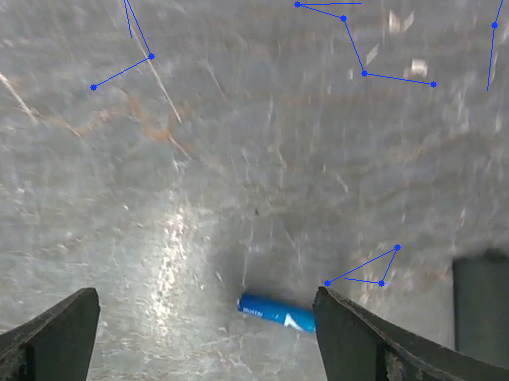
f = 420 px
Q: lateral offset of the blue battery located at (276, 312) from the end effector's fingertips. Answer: right 1.5in
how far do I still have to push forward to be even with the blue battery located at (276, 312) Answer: roughly 1.2in
